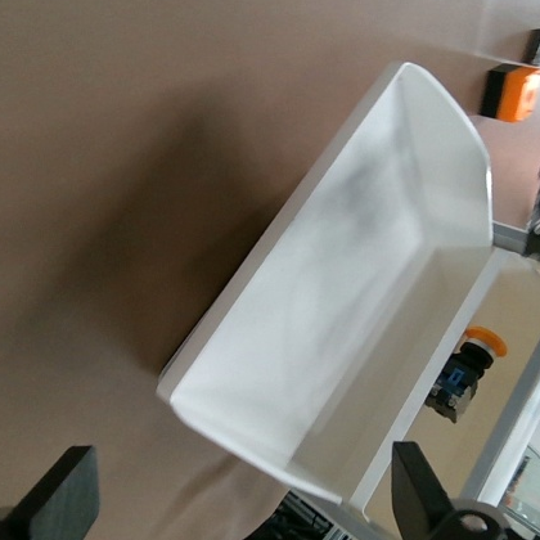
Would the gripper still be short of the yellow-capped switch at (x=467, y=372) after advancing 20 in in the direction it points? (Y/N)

N

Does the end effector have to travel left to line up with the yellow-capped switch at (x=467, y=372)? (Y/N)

N

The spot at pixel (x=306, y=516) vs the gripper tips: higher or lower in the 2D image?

In the 2D image, the spot at pixel (x=306, y=516) appears lower than the gripper tips.

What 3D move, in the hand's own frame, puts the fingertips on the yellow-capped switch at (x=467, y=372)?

It's 16.5 cm to the right, 4.6 cm down and 24.3 cm forward in the gripper's frame.

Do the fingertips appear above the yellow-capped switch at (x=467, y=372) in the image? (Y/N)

N.

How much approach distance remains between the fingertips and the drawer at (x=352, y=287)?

Roughly 23.8 cm.

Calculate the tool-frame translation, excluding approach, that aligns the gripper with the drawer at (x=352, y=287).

Aligning the claw with the drawer at (x=352, y=287) in the gripper's own frame takes 6.9 cm to the right and 2.5 cm up.

